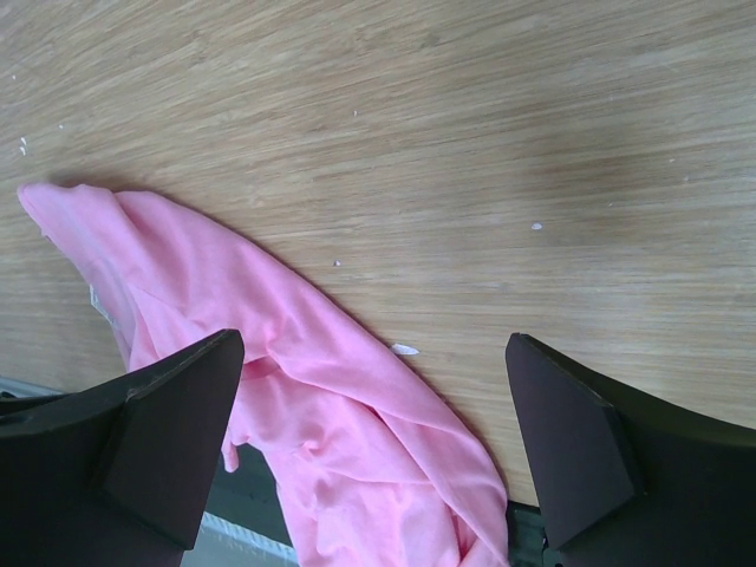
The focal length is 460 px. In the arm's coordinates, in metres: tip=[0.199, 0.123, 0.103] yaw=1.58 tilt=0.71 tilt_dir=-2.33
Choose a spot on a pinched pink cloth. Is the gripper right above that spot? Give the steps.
Pinched pink cloth: pixel (386, 483)
Spot straight below the gripper: (473, 257)
Gap right in the picture ≈ -0.038 m
Gap up in the picture ≈ -0.157 m
Picture right, in the arm's axes = (cos(yaw), sin(yaw)) = (cos(1.58), sin(1.58)) = (-0.009, 1.000)
Picture up, in the arm's axes = (-sin(yaw), cos(yaw)) = (-1.000, -0.009)
Move = gap right * picture right + gap up * picture up = -0.038 * (-0.009, 1.000) + (-0.157) * (-1.000, -0.009) = (0.157, -0.037) m
Target = tip + move = (0.199, 0.123) + (0.157, -0.037) = (0.356, 0.086) m
Length of the move = sqrt(0.157^2 + (-0.037)^2) = 0.161 m
Lined up (within 0.02 m)? 0.161 >= 0.02, so no
